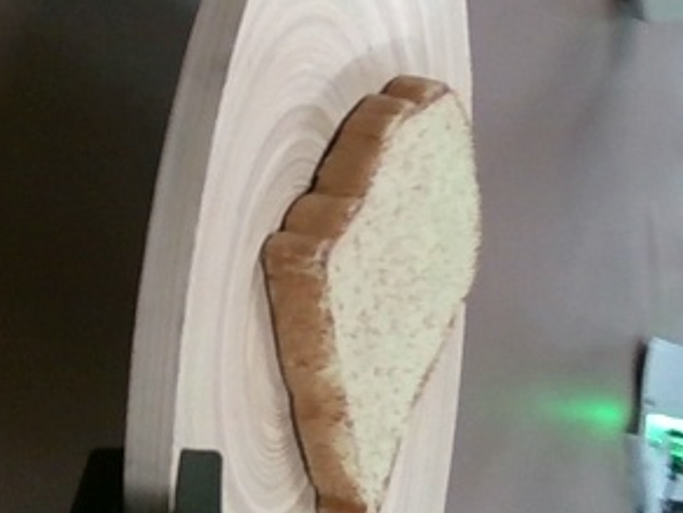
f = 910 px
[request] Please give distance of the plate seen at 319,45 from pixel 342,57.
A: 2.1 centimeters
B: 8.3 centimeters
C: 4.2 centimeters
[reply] A
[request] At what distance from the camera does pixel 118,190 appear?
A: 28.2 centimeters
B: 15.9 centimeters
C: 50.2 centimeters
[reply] A
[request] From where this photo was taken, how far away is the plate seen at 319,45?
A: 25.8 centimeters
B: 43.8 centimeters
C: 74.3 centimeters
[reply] A
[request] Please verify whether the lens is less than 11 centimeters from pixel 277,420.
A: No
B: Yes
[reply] A
